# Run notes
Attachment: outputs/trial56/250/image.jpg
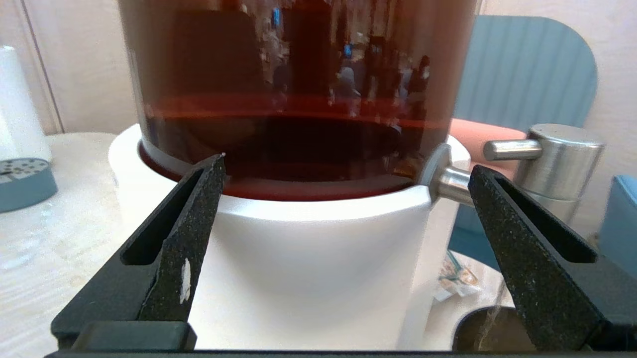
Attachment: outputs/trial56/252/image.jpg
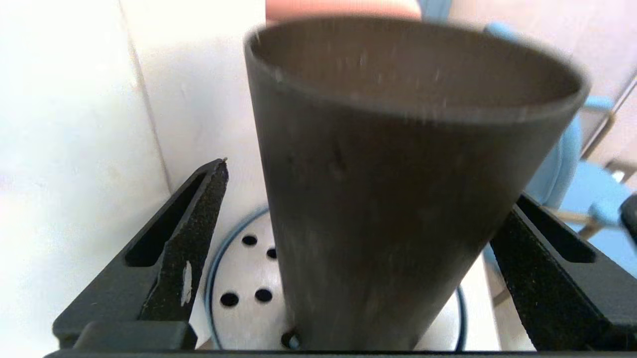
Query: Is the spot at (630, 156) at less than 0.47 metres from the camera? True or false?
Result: false
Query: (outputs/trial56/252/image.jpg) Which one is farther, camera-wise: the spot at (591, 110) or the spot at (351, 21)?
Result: the spot at (591, 110)
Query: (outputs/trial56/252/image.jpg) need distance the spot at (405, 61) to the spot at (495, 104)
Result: 0.036 metres
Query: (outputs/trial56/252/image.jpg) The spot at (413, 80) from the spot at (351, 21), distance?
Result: 0.032 metres
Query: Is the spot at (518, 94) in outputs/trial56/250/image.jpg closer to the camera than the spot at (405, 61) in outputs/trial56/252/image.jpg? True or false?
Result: false
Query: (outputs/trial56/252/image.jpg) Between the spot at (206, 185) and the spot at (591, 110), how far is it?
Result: 1.256 metres
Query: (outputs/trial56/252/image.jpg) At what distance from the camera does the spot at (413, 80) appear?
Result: 0.123 metres
